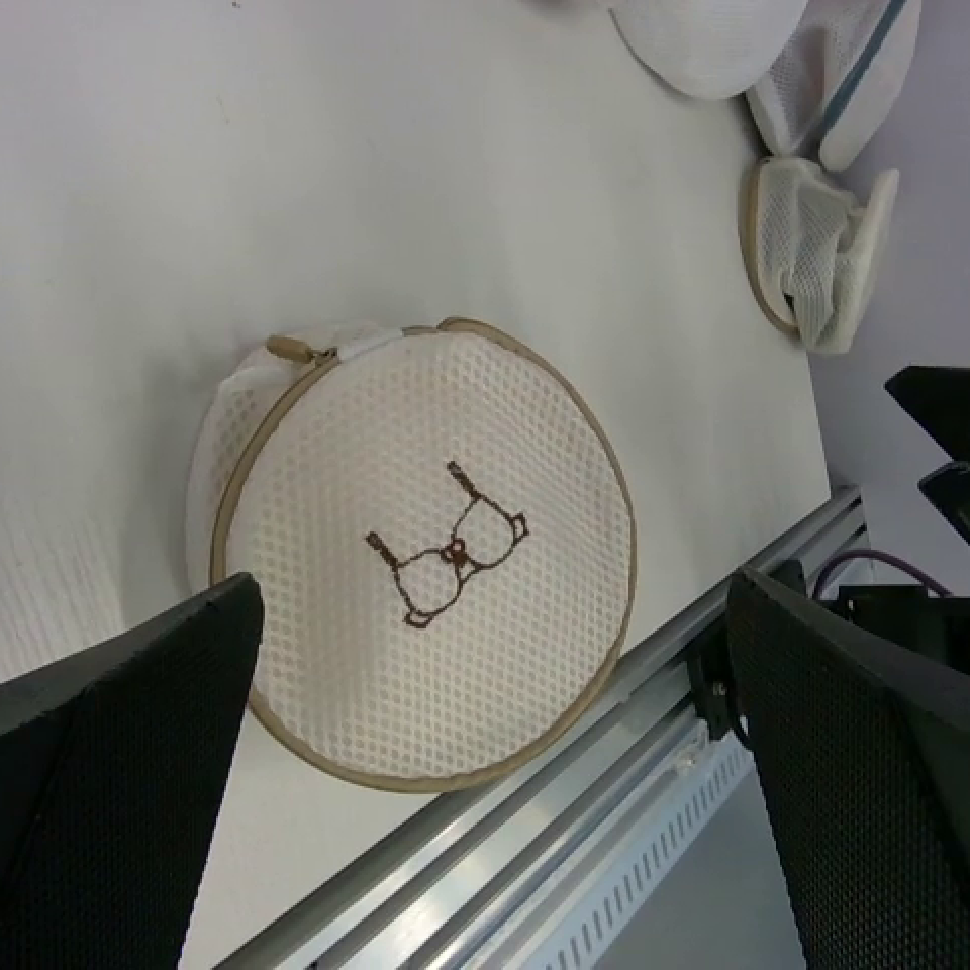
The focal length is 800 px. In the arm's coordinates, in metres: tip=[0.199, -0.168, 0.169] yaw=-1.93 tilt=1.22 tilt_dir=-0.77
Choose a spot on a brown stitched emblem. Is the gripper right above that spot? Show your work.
Brown stitched emblem: pixel (439, 570)
Spot straight below the gripper: (119, 601)
Error right in the image ≈ 0.079 m
Error up in the image ≈ 0.011 m
Image right, in the arm's axes = (cos(yaw), sin(yaw)) = (cos(-1.93), sin(-1.93)) = (-0.352, -0.936)
Image up, in the arm's axes = (-sin(yaw), cos(yaw)) = (0.936, -0.352)
Move = error right × image right + error up × image up = 0.079 × (-0.352, -0.936) + 0.011 × (0.936, -0.352) = (-0.018, -0.078) m
Target = tip + move = (0.199, -0.168) + (-0.018, -0.078) = (0.181, -0.246) m
Distance to move = √((-0.018)² + (-0.078)²) = 0.080 m
Lined up (within 0.02 m)? 0.080 ≥ 0.02, so no
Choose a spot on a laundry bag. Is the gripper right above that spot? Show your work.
Laundry bag: pixel (413, 486)
Spot straight below the gripper: (119, 601)
Error right in the image ≈ 0.068 m
Error up in the image ≈ 0.039 m
Image right, in the arm's axes = (cos(yaw), sin(yaw)) = (cos(-1.93), sin(-1.93)) = (-0.352, -0.936)
Image up, in the arm's axes = (-sin(yaw), cos(yaw)) = (0.936, -0.352)
Move = error right × image right + error up × image up = 0.068 × (-0.352, -0.936) + 0.039 × (0.936, -0.352) = (0.013, -0.077) m
Target = tip + move = (0.199, -0.168) + (0.013, -0.077) = (0.212, -0.245) m
Distance to move = √(0.013² + (-0.077)²) = 0.078 m
Lined up (within 0.02 m)? 0.078 ≥ 0.02, so no
